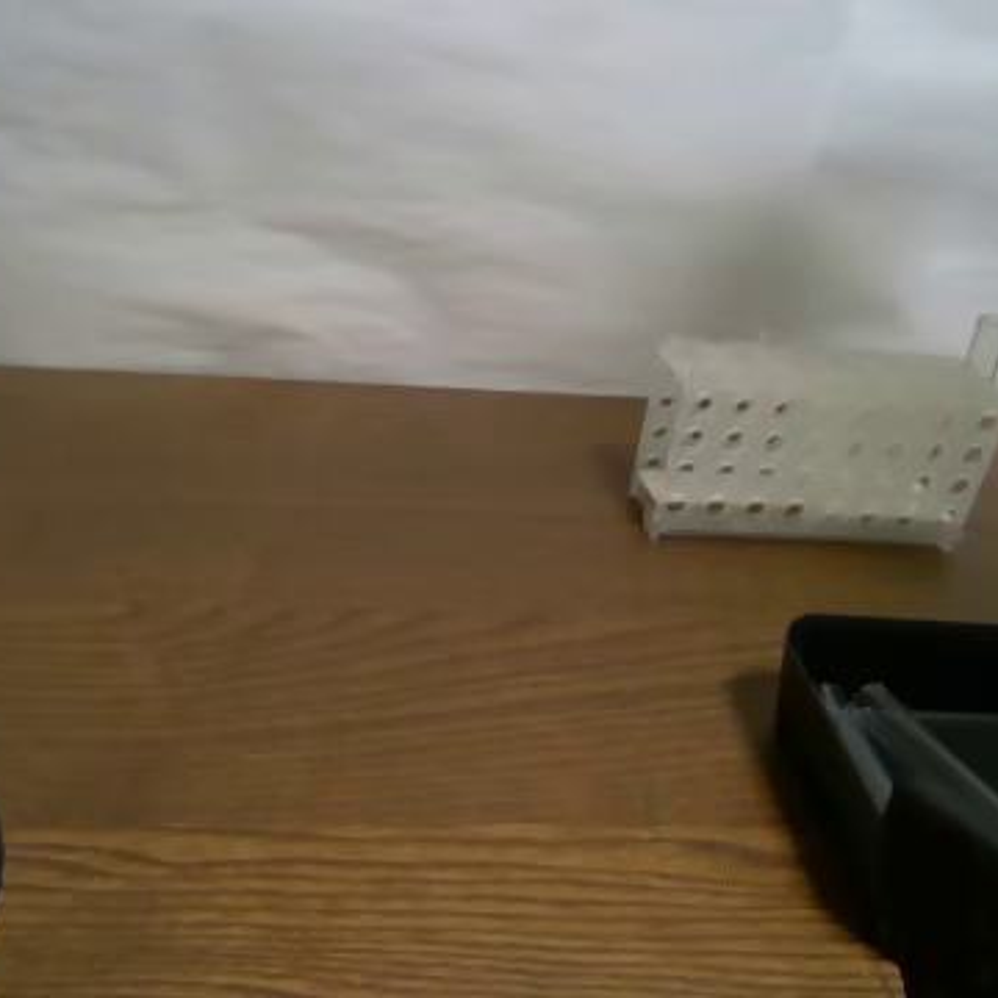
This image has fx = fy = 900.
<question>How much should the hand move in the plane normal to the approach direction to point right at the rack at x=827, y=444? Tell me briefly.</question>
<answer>Shift 0.183 m right and 0.109 m down.</answer>
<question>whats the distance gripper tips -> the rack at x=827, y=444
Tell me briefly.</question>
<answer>I'd put it at 0.429 m.</answer>
